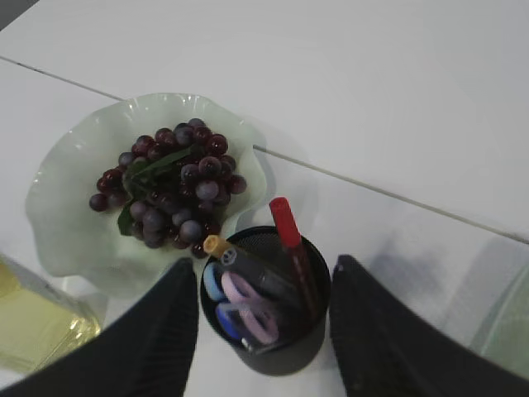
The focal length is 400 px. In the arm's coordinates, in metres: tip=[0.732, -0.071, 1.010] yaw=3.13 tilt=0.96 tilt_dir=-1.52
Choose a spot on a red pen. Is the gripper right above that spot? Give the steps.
Red pen: at (283, 218)
Spot straight below the gripper: (280, 342)
Error right in the picture ~ 0.006 m
Error up in the picture ~ 0.066 m
Picture right, in the arm's axes = (cos(yaw), sin(yaw)) = (cos(3.13), sin(3.13)) = (-1.000, 0.012)
Picture up, in the arm's axes = (-sin(yaw), cos(yaw)) = (-0.012, -1.000)
Move = error right * picture right + error up * picture up = 0.006 * (-1.000, 0.012) + 0.066 * (-0.012, -1.000) = (-0.007, -0.066) m
Goal = tip + move = (0.732, -0.071) + (-0.007, -0.066) = (0.725, -0.137) m
Length of the move = sqrt((-0.007)**2 + (-0.066)**2) = 0.066 m
Lined up (within 0.02 m)? 0.066 >= 0.02, so no
